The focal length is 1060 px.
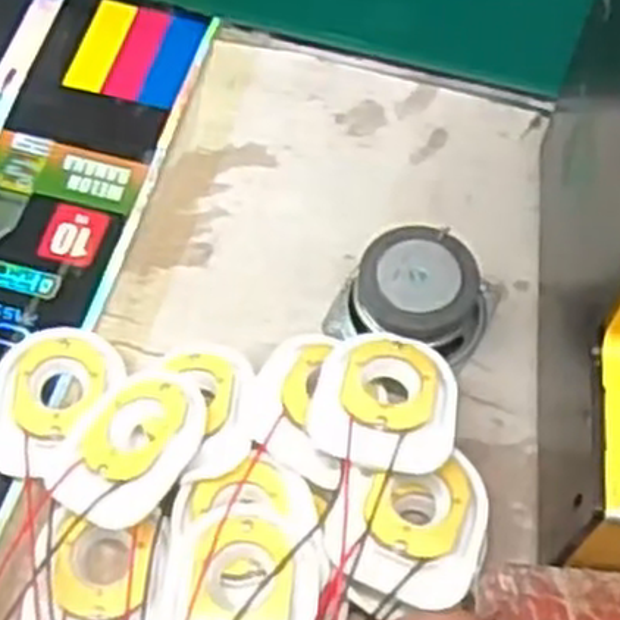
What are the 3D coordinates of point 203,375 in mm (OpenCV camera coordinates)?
(-38, 23, 384)

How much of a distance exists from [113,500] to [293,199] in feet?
0.50

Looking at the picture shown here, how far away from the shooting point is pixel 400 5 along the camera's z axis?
62.0 centimetres

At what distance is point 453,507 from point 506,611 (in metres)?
0.05

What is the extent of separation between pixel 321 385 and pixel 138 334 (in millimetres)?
79

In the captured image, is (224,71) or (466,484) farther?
(224,71)

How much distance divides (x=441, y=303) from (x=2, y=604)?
7.20 inches

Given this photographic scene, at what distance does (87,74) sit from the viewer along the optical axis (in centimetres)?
46.1

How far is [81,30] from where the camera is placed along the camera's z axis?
1.554 feet

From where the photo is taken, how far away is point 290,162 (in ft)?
1.48

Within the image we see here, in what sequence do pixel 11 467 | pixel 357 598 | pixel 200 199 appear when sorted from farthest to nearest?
pixel 200 199
pixel 11 467
pixel 357 598

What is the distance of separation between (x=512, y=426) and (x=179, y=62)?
213mm

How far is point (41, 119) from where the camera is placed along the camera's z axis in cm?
45.6

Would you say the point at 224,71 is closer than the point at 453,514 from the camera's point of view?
No

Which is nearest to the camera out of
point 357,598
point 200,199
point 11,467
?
point 357,598

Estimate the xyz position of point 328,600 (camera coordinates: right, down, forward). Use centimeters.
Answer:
(0.6, 9.1, 33.8)

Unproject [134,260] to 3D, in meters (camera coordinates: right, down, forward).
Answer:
(-0.071, -0.020, 0.426)

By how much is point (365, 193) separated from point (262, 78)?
0.07 meters

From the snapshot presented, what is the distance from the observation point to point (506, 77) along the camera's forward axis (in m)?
0.62

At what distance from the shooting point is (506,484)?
0.39 metres

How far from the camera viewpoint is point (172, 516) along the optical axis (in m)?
0.36

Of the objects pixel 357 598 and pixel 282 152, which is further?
pixel 282 152

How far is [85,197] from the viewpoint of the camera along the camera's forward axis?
0.44 meters
